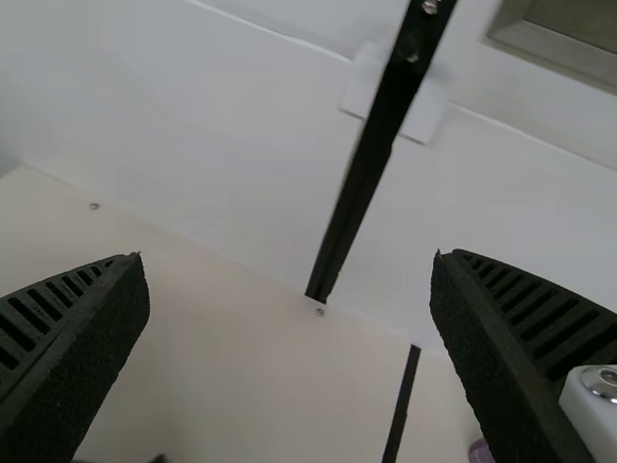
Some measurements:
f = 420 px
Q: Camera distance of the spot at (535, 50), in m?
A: Depth: 0.502 m.
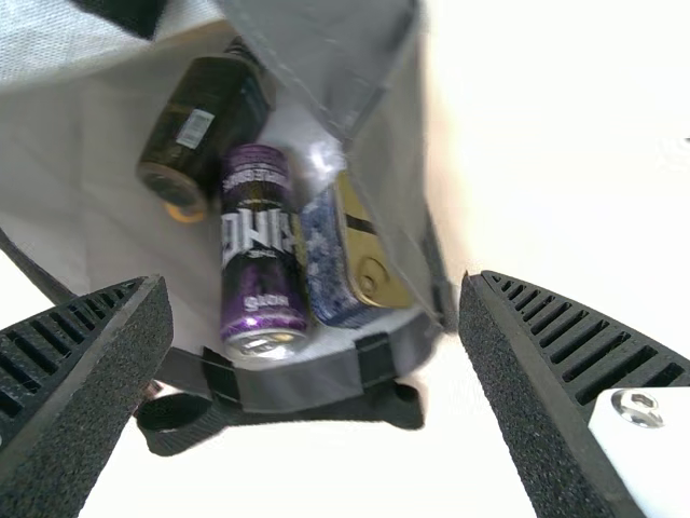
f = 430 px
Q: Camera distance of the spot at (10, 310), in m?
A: Depth: 0.342 m.
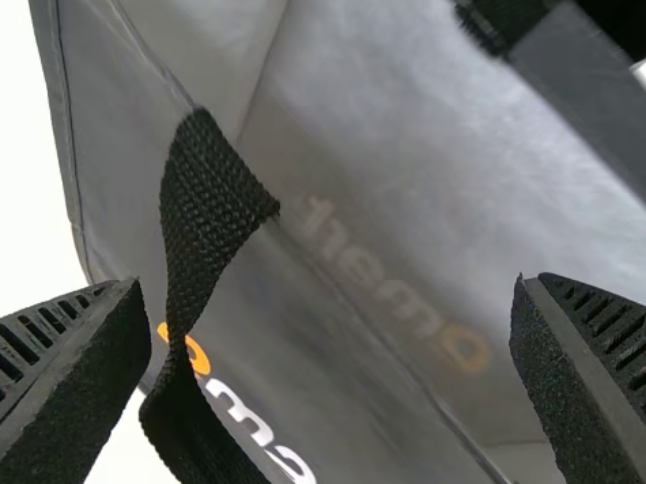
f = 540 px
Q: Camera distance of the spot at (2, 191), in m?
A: Depth: 0.486 m.
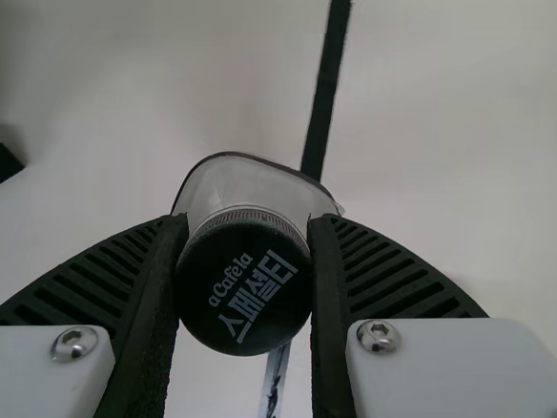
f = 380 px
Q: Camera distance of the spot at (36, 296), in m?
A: Depth: 0.079 m.
